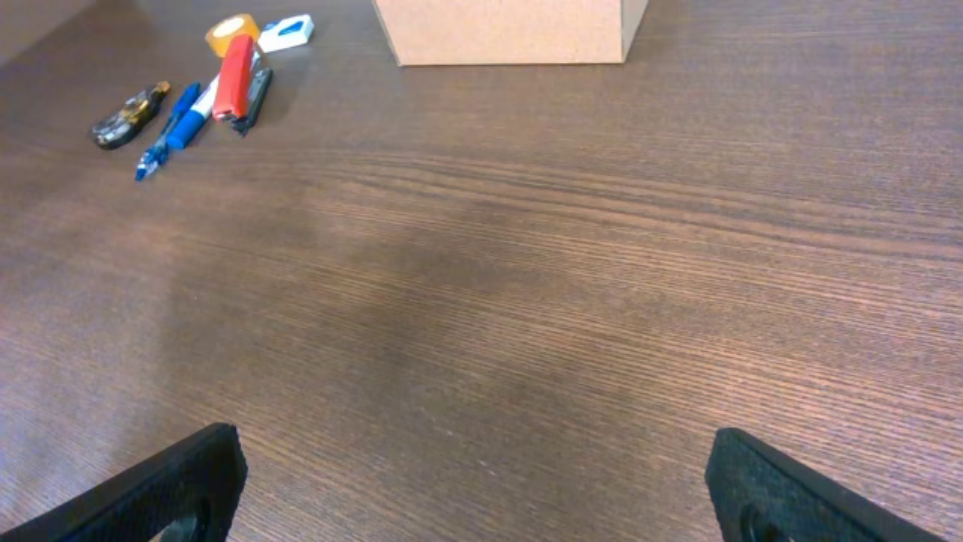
Q1. What's the planar correction from the current tool axis to the box near [440, 30] (inches)? Roughly is fine.
A1. 1 inch left, 3 inches up

Q2. What's the approach-axis offset to the box near [440, 30] from the fingertips (inches)? Roughly is fine.
A2. roughly 14 inches

